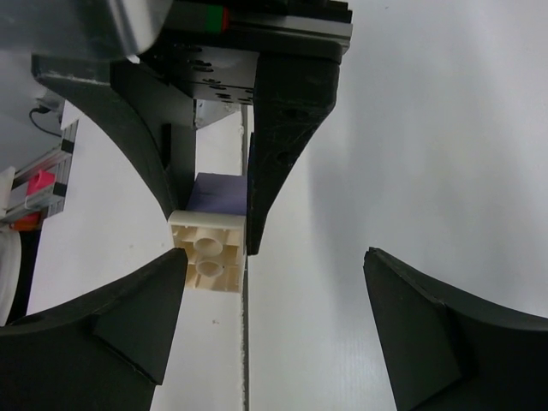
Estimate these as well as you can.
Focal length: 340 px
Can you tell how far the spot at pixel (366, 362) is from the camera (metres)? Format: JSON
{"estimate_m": 0.307}
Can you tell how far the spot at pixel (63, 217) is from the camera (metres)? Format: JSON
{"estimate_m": 0.729}
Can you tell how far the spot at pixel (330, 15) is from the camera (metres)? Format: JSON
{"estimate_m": 0.090}
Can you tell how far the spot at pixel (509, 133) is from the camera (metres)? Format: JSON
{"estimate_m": 0.286}
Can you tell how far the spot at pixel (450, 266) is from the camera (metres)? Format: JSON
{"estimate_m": 0.288}
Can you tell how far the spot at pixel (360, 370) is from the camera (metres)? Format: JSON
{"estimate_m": 0.308}
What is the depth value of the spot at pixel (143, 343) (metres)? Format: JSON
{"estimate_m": 0.103}
